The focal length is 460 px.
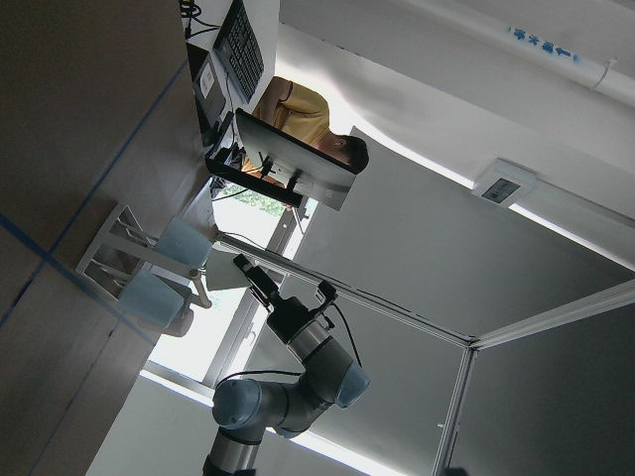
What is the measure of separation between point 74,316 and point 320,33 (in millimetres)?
1956

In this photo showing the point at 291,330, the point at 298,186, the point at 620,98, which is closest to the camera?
the point at 291,330

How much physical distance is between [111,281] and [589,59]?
2395 mm

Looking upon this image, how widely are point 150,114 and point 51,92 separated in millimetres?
244

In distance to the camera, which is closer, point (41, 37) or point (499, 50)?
point (41, 37)

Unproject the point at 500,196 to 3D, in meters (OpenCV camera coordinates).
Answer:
(1.075, -0.258, 2.717)

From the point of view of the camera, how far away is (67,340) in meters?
0.793

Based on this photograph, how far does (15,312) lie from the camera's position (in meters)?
0.610

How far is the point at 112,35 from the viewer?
565mm

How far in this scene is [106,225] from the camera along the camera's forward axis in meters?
0.745

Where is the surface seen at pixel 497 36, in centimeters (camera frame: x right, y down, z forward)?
(87.6, -99.8, 224.6)

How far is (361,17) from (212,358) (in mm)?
2030

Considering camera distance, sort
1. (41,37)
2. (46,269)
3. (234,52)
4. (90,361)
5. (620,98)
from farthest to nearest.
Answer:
(620,98)
(234,52)
(90,361)
(46,269)
(41,37)

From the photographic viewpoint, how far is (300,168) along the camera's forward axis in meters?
1.206

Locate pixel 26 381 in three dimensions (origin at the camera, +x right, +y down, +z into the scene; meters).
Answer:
(-0.453, 0.218, 0.713)

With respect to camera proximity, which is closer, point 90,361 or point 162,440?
point 90,361

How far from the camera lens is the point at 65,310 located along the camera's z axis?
0.744 meters

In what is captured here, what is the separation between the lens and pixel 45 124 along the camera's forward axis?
515 millimetres

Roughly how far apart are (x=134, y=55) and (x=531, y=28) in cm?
241.2

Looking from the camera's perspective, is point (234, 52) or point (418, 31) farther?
point (418, 31)

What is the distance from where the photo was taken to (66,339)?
792 mm

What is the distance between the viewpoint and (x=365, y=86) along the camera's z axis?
8.120 ft

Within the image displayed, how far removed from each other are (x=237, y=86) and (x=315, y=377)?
96.3 cm
